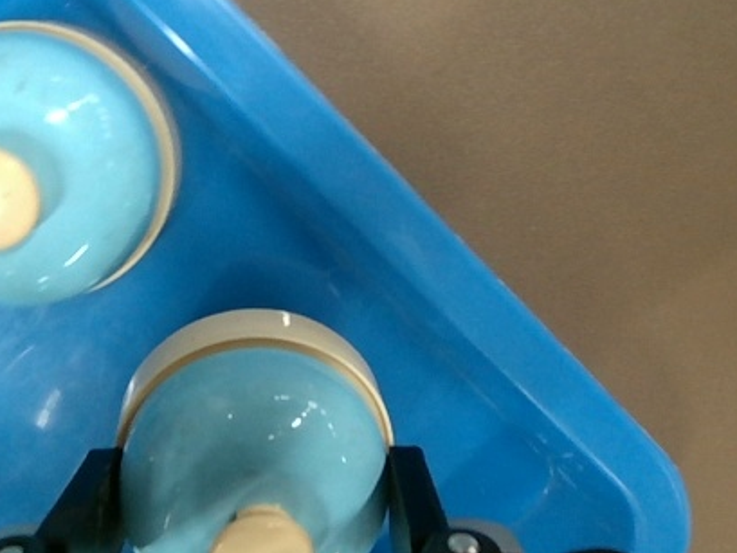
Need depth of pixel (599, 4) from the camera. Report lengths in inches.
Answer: I'd say 7 inches.
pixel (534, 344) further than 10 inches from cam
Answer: nope
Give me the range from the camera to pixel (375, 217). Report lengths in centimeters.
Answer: That's 14 centimeters.
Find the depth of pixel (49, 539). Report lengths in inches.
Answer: Looks like 5 inches.
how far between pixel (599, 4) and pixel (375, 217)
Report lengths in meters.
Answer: Straight line: 0.08 meters.
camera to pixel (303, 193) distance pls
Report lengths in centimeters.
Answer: 15 centimeters or so.
